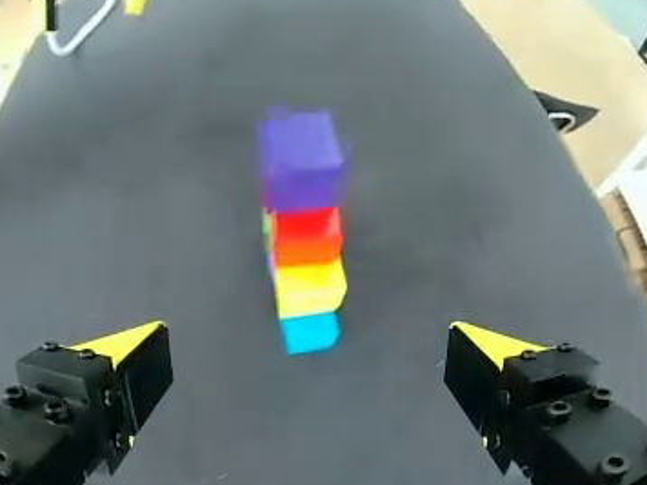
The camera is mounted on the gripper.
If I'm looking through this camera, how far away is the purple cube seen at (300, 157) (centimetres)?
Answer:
14.6
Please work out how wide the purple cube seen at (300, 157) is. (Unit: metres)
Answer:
0.032
